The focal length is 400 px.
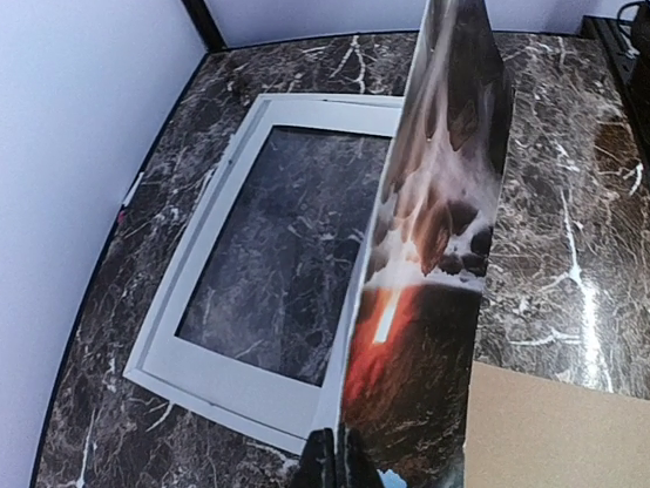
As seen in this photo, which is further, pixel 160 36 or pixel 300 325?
pixel 160 36

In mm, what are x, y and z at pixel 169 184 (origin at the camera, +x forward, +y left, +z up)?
(549, 225, 85)

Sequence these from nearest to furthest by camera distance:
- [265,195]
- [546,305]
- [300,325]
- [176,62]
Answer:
[546,305] < [300,325] < [265,195] < [176,62]

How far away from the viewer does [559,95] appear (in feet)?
1.500

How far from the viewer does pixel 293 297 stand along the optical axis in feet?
1.371

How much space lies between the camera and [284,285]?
1.401 ft

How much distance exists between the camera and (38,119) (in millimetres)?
416

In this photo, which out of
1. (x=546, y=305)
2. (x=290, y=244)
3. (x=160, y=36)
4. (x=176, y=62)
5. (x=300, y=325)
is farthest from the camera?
(x=176, y=62)

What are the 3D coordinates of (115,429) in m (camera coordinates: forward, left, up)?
(0.389, 0.241, -0.216)

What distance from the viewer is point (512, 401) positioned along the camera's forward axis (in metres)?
0.312

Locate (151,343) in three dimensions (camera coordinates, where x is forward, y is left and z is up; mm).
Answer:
(415, 194, -112)

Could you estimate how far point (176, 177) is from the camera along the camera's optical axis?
55.4cm

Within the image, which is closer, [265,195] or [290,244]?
[290,244]

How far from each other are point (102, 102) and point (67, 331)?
34.1 centimetres

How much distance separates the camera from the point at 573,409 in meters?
0.291

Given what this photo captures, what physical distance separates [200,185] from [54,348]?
1.027 ft

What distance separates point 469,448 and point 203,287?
328 millimetres

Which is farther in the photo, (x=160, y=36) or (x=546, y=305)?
(x=160, y=36)

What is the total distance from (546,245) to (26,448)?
2.268 feet

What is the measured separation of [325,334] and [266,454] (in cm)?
13.2

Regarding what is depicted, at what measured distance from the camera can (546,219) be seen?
0.384m

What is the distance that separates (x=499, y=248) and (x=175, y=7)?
0.693 meters

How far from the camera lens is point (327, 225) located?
0.450 metres
